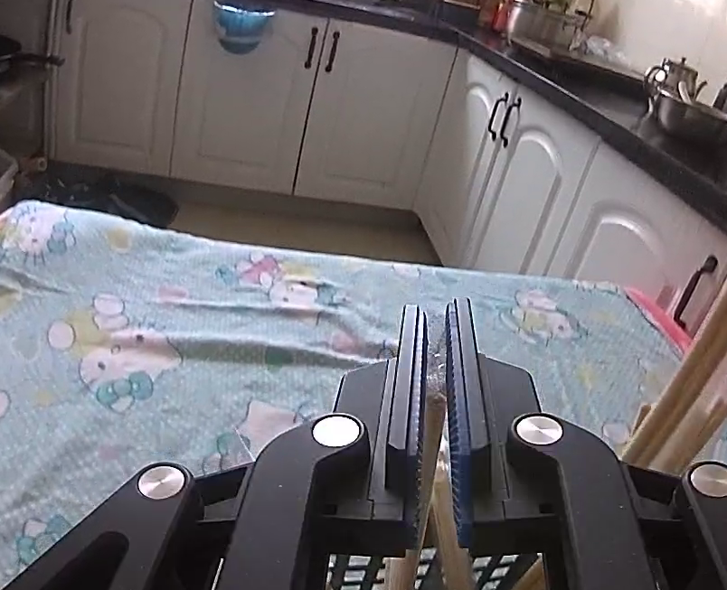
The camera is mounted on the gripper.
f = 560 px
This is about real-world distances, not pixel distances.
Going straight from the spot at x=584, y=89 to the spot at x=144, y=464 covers 108 cm.
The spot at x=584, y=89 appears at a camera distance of 105 cm.
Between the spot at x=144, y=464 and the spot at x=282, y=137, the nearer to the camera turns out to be the spot at x=144, y=464.
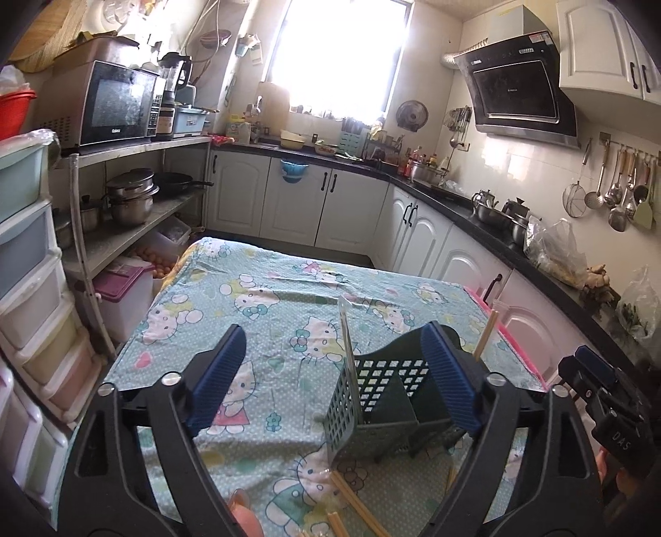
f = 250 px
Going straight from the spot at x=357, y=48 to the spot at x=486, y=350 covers 248 cm.
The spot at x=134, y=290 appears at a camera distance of 74 cm.
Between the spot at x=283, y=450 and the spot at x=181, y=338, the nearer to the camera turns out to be the spot at x=283, y=450.
